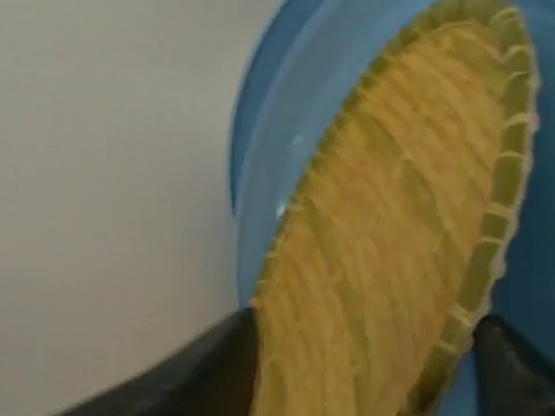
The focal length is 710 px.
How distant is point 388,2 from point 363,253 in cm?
12.3

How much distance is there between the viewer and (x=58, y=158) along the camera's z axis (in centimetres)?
31.2

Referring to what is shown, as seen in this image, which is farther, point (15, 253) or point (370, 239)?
point (15, 253)

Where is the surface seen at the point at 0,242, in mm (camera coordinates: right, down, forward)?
(-101, 14, 280)

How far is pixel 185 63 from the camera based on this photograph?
1.176ft

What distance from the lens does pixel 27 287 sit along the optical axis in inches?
10.94

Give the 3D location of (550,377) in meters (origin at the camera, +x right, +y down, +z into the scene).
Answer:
(0.041, 0.026, 0.100)

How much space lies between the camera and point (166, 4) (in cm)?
34.0

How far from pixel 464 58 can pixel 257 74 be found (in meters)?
0.133

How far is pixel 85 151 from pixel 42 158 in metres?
0.020

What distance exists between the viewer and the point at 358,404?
0.608 ft

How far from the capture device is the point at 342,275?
218mm

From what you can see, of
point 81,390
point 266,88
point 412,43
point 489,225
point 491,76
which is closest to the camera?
point 489,225

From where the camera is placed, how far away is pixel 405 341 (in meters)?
0.179

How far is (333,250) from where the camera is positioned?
228 mm

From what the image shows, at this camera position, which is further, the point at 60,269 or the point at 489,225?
the point at 60,269

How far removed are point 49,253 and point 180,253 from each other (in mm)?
60

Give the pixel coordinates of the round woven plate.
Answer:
(387, 259)
